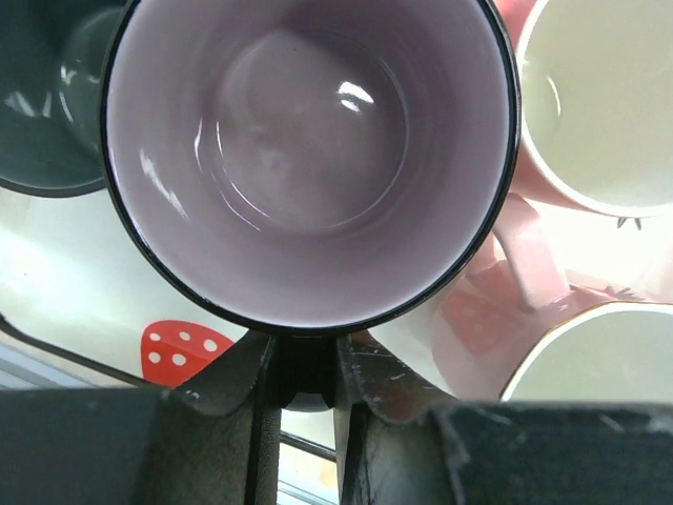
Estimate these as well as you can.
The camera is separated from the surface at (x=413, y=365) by 25.9 centimeters.
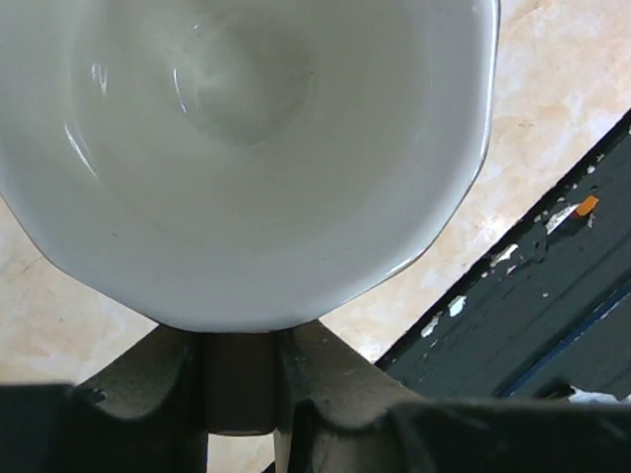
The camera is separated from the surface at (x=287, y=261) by 9.6 centimeters.
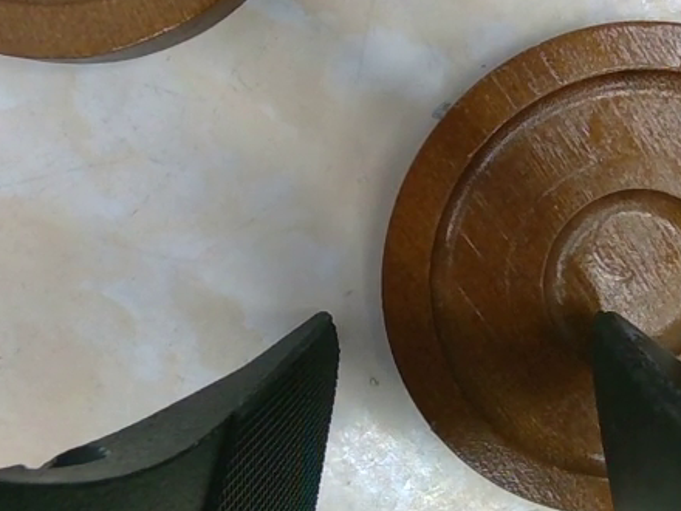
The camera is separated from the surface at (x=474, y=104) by 13.5 centimeters.
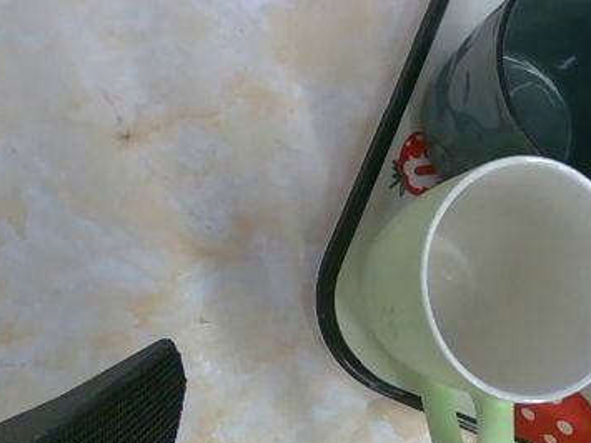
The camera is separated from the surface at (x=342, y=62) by 33.9 centimeters.
